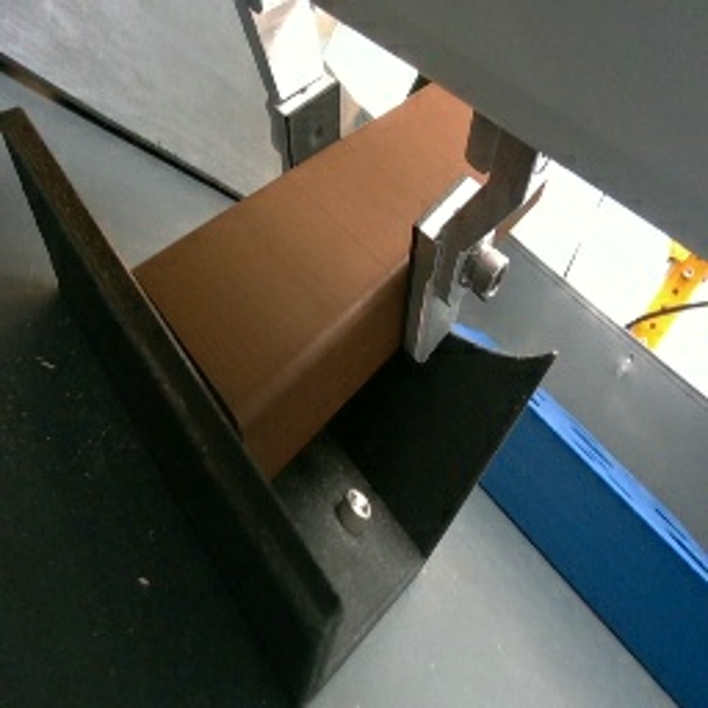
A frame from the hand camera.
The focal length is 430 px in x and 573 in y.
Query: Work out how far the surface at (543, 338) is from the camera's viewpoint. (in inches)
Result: About 21.2 in from the camera.
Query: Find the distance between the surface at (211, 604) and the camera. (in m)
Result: I'd estimate 0.094 m.
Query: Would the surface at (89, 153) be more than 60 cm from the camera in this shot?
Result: No
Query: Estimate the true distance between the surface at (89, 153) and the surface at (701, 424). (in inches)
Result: Looks like 23.3 in.
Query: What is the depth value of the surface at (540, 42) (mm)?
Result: Looks like 61 mm.
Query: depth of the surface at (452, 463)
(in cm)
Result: Its depth is about 14.8 cm.
